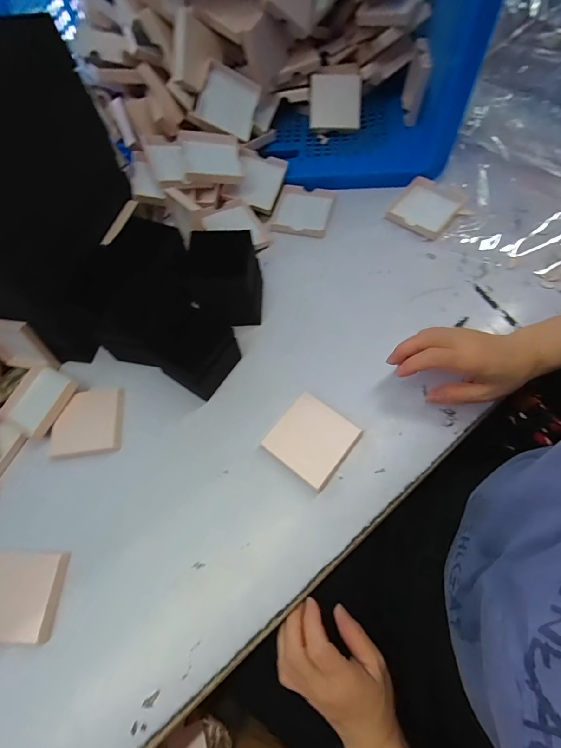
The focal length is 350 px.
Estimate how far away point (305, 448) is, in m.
0.37
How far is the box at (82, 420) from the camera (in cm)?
40.7
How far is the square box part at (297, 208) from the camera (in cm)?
51.9
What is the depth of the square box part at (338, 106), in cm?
55.6
